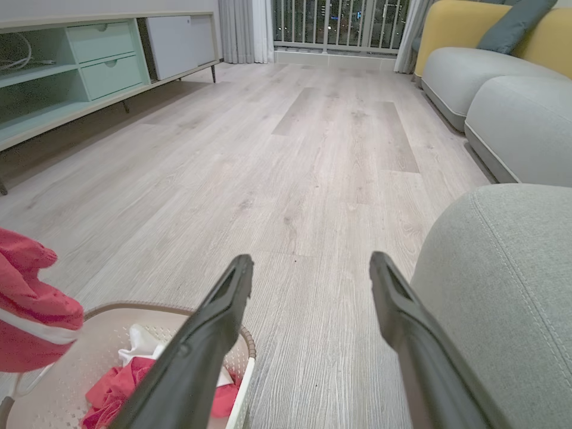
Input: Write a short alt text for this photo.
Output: Gripper above a living room floor beside a laundry basket
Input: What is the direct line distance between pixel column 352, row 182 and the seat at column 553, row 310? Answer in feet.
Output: 3.2 ft
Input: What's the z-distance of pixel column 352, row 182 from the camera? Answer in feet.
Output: 3.9 ft
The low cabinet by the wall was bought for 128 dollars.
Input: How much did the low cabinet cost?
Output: 128 dollars
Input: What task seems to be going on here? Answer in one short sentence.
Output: Laundry seems to be being gathered into a basket.
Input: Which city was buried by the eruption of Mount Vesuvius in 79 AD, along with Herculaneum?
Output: Pompeii
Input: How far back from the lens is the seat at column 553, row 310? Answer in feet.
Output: 0.8 ft
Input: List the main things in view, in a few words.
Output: Sofa, TV cabinet, basket, clothes, curtains, gripper fingers
